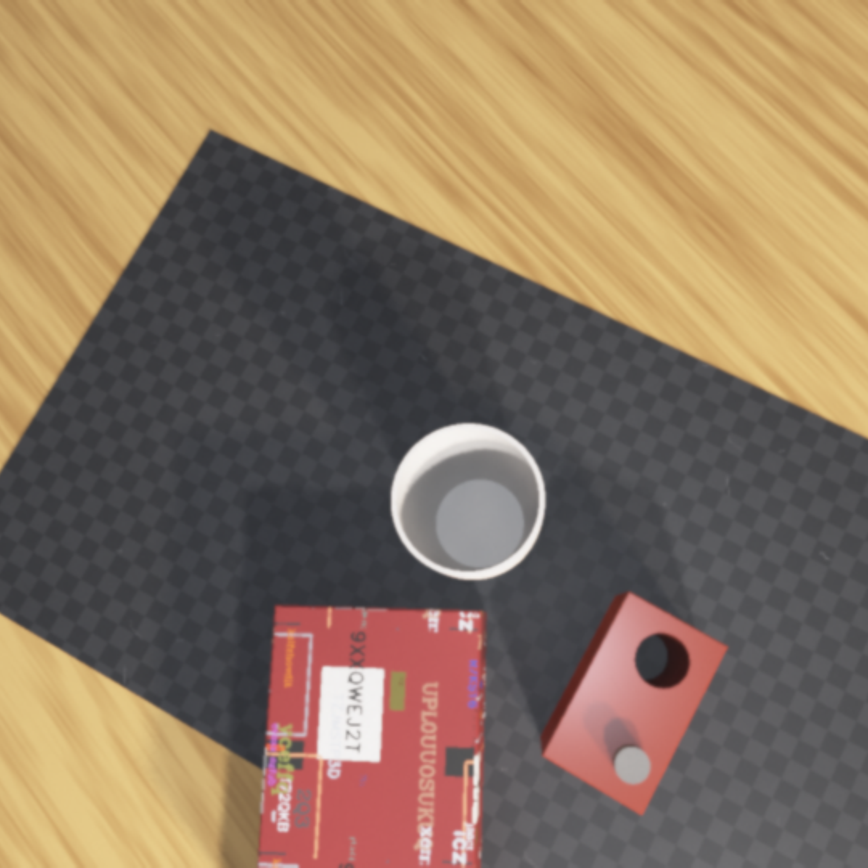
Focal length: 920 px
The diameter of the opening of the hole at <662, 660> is 0.8 inches.
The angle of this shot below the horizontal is 77 degrees.
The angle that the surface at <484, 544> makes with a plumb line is 90 degrees.
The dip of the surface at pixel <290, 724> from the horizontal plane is 0 degrees.
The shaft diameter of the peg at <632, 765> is 0.5 inches.
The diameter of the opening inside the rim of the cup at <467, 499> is 2.0 inches.
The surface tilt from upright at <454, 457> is 4 degrees.
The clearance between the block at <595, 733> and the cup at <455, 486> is 1.5 inches.
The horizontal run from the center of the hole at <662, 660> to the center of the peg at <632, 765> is 1.4 inches.
